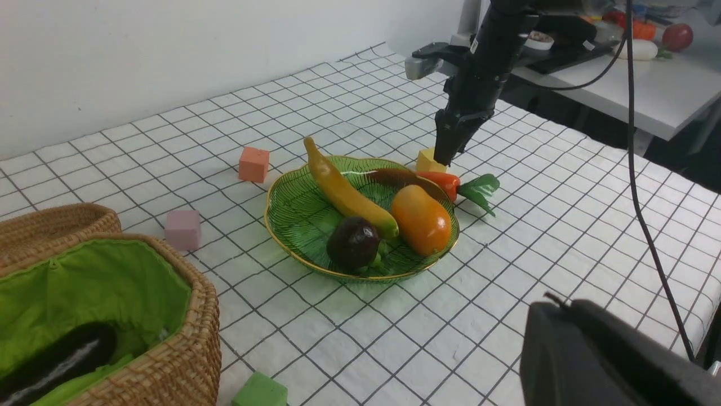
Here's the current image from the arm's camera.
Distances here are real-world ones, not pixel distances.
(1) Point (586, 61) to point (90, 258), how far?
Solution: About 140.2 cm.
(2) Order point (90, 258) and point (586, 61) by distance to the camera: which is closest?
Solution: Point (90, 258).
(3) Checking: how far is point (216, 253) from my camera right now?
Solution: About 64.4 cm.
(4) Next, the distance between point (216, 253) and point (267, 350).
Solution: About 16.4 cm.
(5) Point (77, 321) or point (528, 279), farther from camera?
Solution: Point (528, 279).
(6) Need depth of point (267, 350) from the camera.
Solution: About 53.8 cm.
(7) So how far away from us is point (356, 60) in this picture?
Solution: About 121.7 cm.
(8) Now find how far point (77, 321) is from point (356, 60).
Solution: About 90.4 cm.
